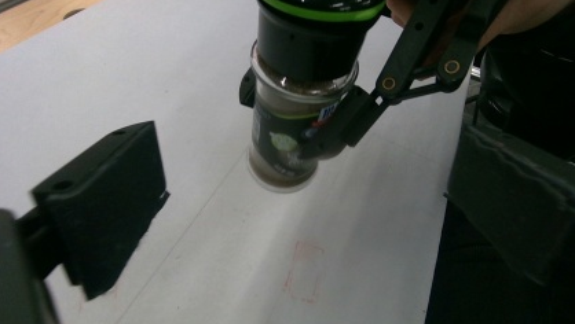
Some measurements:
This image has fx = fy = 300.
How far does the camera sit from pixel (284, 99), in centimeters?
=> 11.6 cm.
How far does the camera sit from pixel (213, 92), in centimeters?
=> 33.7 cm.
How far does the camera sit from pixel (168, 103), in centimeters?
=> 32.0 cm.
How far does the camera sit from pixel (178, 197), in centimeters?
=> 26.1 cm.
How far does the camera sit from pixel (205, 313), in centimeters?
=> 21.4 cm.
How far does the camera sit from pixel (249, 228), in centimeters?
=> 25.4 cm.
